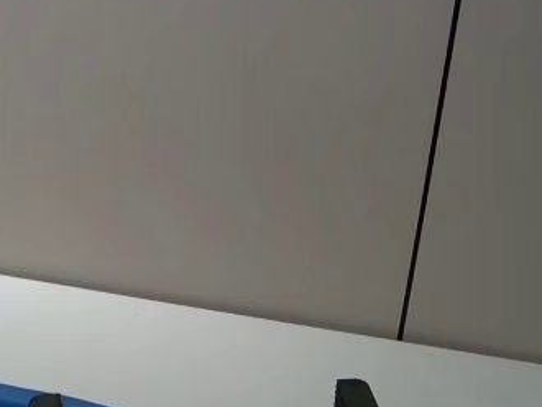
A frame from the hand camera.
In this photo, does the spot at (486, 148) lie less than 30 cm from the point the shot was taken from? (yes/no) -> no
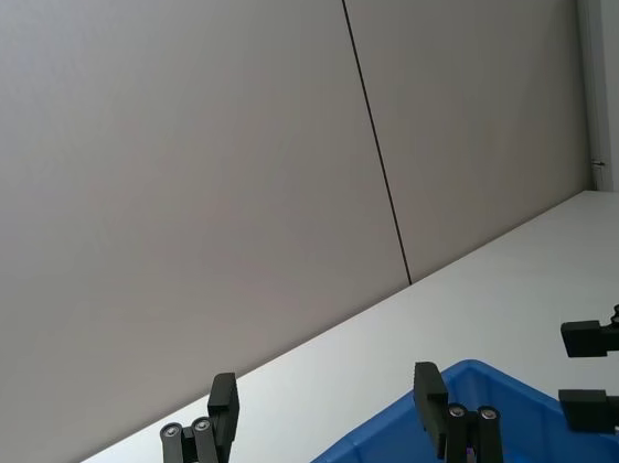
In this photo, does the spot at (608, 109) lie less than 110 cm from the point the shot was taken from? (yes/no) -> yes
